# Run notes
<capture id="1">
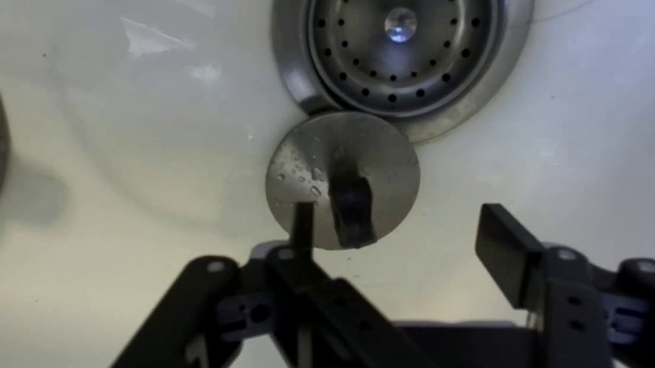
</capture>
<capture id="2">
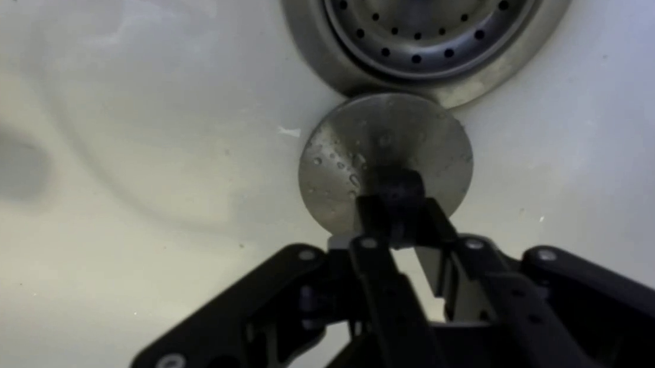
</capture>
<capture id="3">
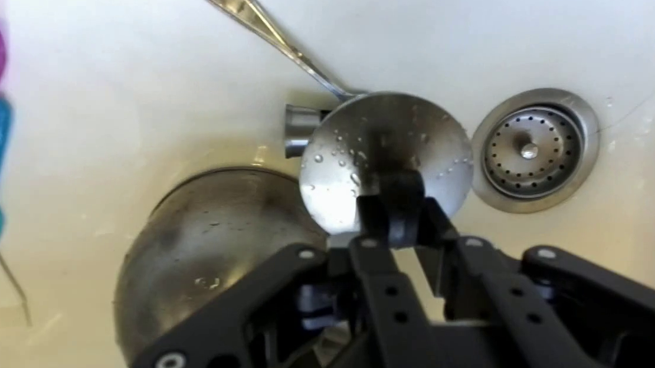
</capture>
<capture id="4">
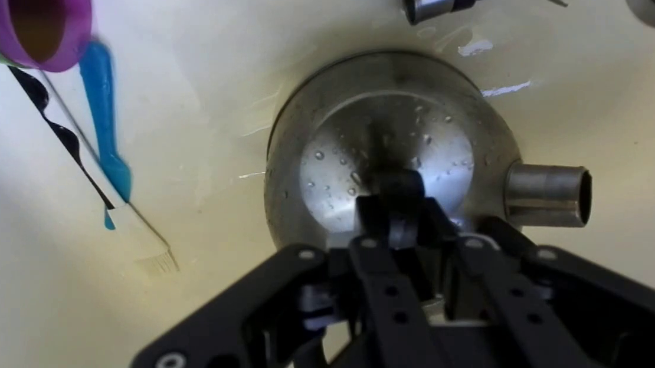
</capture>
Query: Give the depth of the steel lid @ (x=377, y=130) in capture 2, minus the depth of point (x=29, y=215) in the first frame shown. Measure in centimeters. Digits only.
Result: -3.5
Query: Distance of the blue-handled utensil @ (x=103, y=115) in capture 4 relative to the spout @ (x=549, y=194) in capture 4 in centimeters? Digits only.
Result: 31.6
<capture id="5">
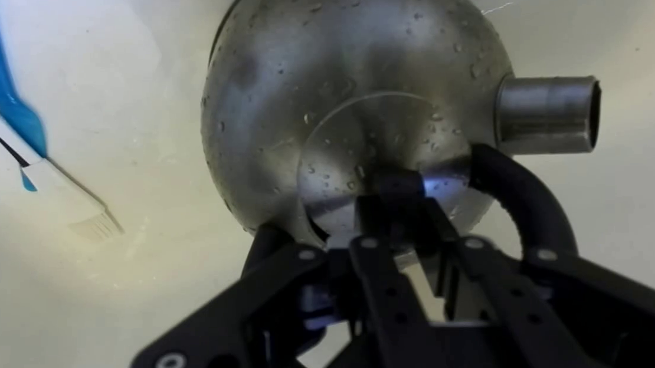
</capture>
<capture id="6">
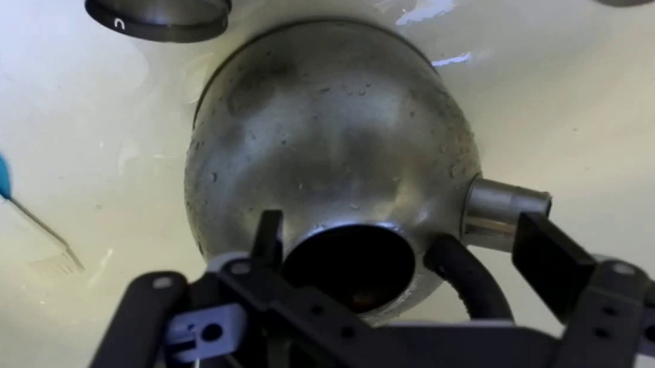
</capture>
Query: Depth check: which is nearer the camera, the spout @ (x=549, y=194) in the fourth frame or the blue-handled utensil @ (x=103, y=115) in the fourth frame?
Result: spout
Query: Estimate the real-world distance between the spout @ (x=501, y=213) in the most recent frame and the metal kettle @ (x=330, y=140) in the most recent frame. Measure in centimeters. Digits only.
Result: 9.5
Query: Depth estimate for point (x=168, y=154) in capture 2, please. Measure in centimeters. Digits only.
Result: 18.9
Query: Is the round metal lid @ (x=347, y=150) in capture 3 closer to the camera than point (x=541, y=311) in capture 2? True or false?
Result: False.
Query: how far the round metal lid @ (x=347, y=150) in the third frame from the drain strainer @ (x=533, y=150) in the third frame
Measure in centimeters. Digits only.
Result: 25.3
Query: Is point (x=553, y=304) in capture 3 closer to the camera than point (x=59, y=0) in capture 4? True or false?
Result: True.
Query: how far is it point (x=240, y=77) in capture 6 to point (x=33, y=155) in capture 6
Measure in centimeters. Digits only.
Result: 18.1
